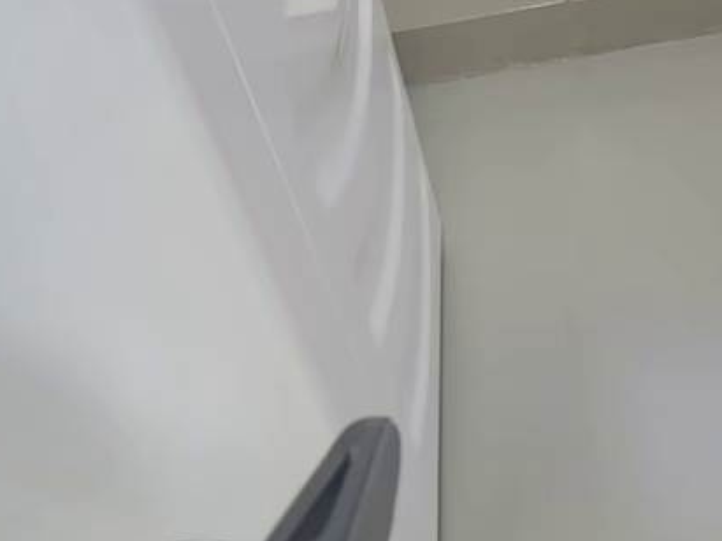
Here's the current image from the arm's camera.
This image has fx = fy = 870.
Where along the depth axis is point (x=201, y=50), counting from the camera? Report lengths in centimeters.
Roughly 30.8 cm from the viewpoint.
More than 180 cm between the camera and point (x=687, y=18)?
No.
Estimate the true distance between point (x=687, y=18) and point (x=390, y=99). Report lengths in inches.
Somewhere around 20.4 in.
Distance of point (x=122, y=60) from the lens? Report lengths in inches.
Roughly 11.5 in.
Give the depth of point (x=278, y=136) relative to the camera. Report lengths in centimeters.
The depth is 37.5 cm.
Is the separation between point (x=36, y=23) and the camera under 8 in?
No.
